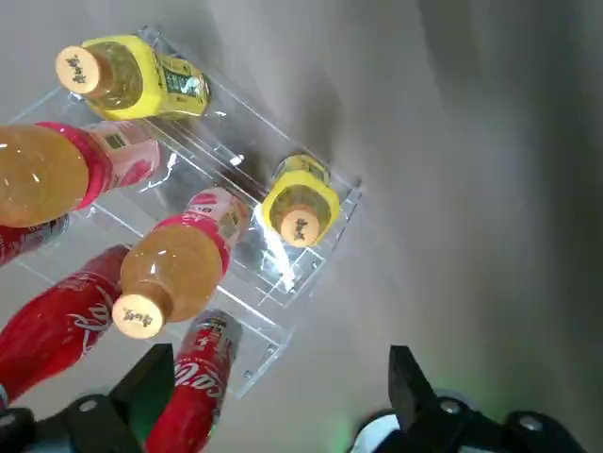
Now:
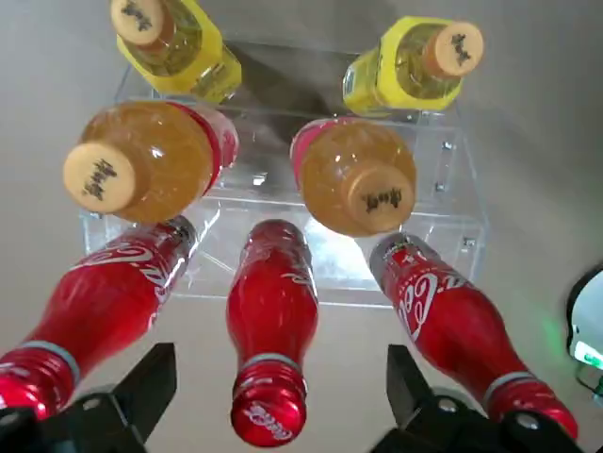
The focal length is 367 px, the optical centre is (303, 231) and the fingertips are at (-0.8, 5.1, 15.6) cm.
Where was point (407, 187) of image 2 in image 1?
[158, 319]
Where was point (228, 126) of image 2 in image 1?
[147, 154]
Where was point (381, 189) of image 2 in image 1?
[139, 310]
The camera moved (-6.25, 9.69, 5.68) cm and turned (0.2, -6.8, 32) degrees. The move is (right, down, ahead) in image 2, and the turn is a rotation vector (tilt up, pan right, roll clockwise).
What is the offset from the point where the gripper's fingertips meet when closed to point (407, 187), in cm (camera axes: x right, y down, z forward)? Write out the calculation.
Match in image 1: (158, 319)
Lens distortion: small
Without the rotation = (158, 319) rotated by (-0.2, 6.8, -32) degrees = (270, 368)
Shift in y = 368 - 187 = 181 px
Pixels from centre = 368 - 231 = 137 px
Depth = (focal length · move down - pixels from centre · move ahead) / shift = (367 · 9.69 - 137 · 5.68) / 181 = (3556.23 - 778.16) / 181 = 2778.07 / 181 = 15.3 cm
Right of the camera = (x - centre x) · depth / focal length = (407 - 303) · 15.3 / 367 = 4.3 cm
Down from the camera = (y - centre y) · depth / focal length = (187 - 231) · 15.3 / 367 = -1.8 cm
From the fingertips = (right, down, depth) - fingertips = (4.3, -1.8, 15.3) - (-0.8, 5.1, 15.6) = (5.1, -6.9, -0.3) cm
Between the fingers? no
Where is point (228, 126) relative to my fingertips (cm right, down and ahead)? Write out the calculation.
Match in image 1: (147, 154)
Lens distortion: small
Without the rotation = (147, 154) rotated by (-0.2, 6.8, -32) degrees = (179, 237)
Shift in y = 237 - 126 = 111 px
Pixels from centre = 237 - 231 = 6 px
Depth = (focal length · move down - pixels from centre · move ahead) / shift = (367 · 9.69 - 6 · 5.68) / 111 = (3556.23 - 34.08) / 111 = 3522.15 / 111 = 31.7 cm
Right of the camera = (x - centre x) · depth / focal length = (228 - 303) · 31.7 / 367 = -6.5 cm
Down from the camera = (y - centre y) · depth / focal length = (126 - 231) · 31.7 / 367 = -9.1 cm
From the fingertips = (right, down, depth) - fingertips = (-6.5, -9.1, 31.7) - (-0.8, 5.1, 15.6) = (-5.7, -14.2, 16.1) cm
Between the fingers? no
